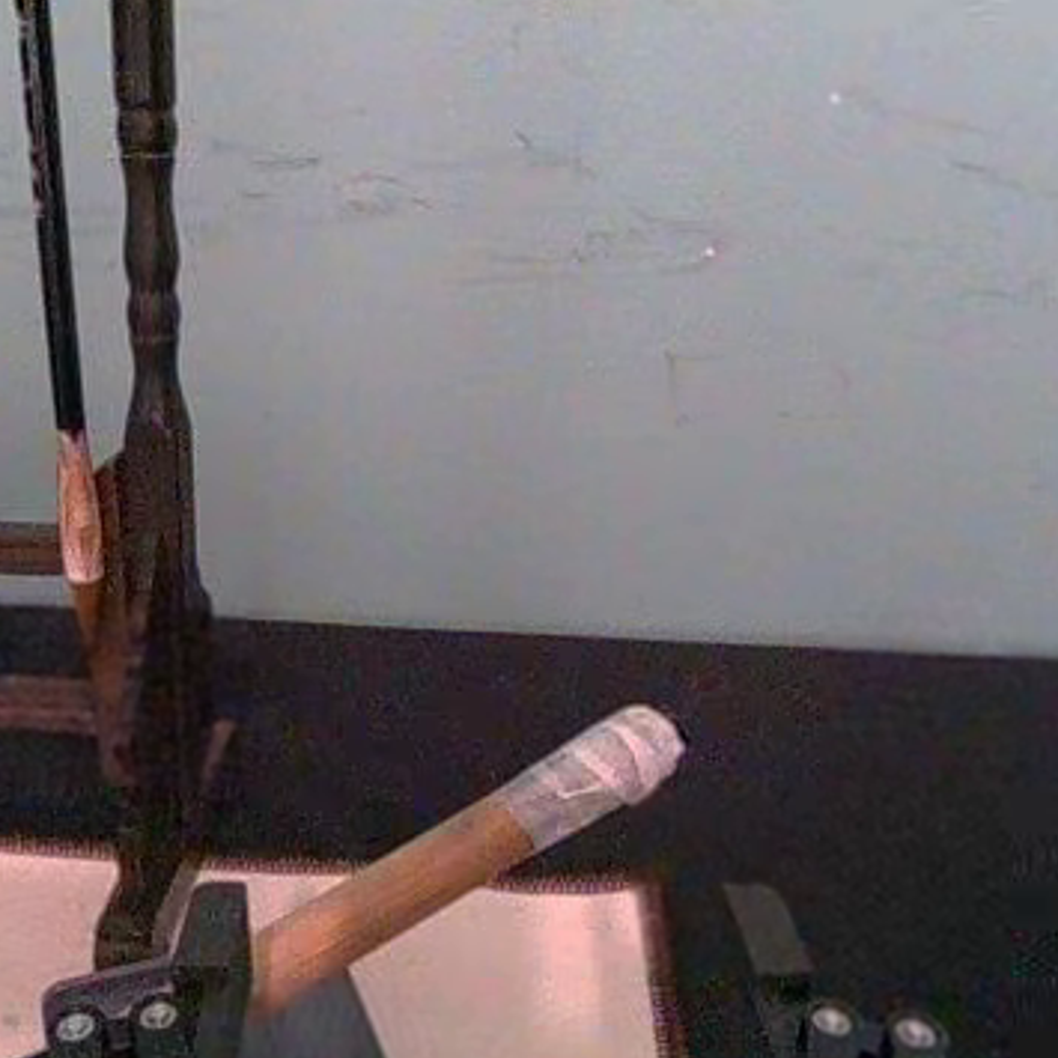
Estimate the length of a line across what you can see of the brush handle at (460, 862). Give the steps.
Real span ≈ 1.3 cm
Edge pixels: (439, 826), (475, 887)
Apparent span = √((475 − 439)² + (887 − 826)²) = 71 px
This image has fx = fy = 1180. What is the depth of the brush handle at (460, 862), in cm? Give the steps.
Depth = focal length × real span ÷ apparent span = 1180 × 1.3 ÷ 71 = 21.6 cm
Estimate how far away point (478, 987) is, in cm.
30.0
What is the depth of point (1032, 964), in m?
0.318
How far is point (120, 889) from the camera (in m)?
0.292
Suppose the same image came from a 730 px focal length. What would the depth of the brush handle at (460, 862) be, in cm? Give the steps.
Depth = focal length × real span ÷ apparent span = 730 × 1.3 ÷ 71 = 13.4 cm
